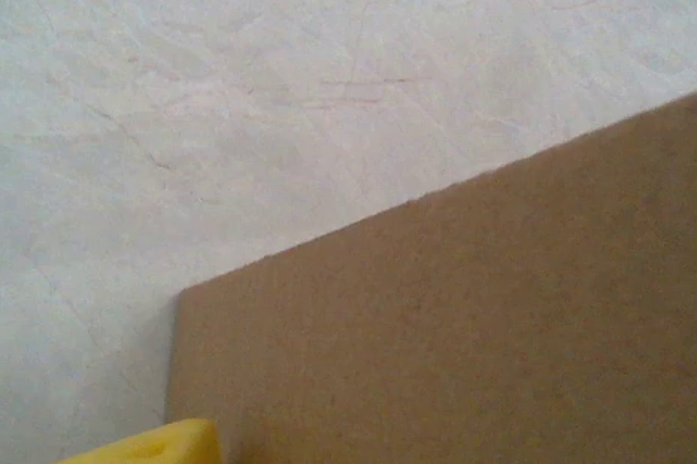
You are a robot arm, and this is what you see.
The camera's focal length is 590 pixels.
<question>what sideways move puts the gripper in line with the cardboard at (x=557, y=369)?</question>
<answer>It comes to 1.8 cm right.</answer>
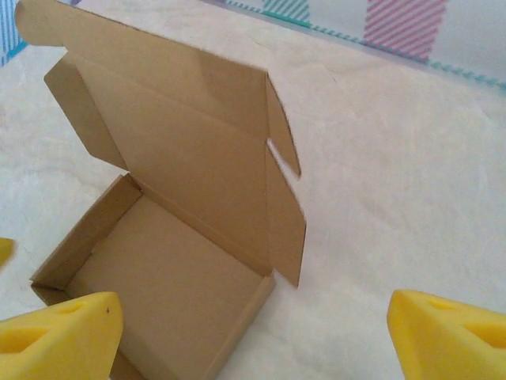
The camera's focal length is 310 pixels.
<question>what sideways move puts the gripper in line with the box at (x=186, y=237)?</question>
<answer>It comes to 7.0 cm left.</answer>
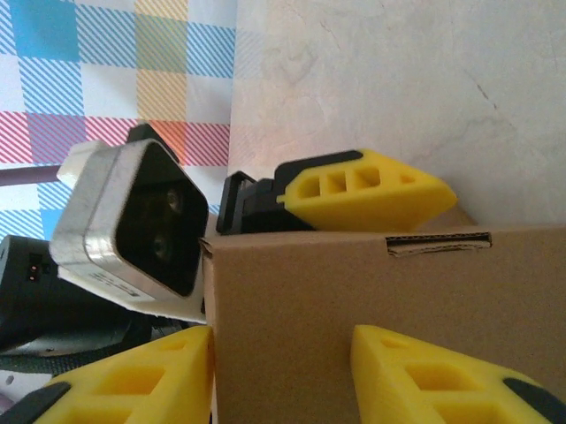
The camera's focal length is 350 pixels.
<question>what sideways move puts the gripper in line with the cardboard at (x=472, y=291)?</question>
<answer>It comes to 5.7 cm right.</answer>
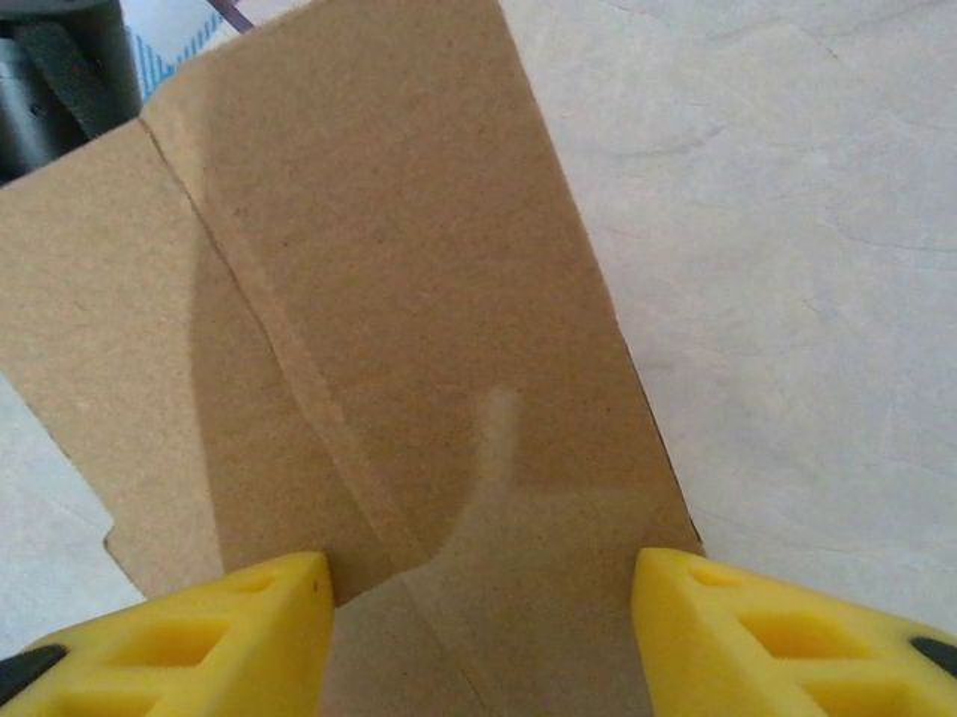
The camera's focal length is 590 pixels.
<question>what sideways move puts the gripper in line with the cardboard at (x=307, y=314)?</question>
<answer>It comes to 2.5 cm left.</answer>
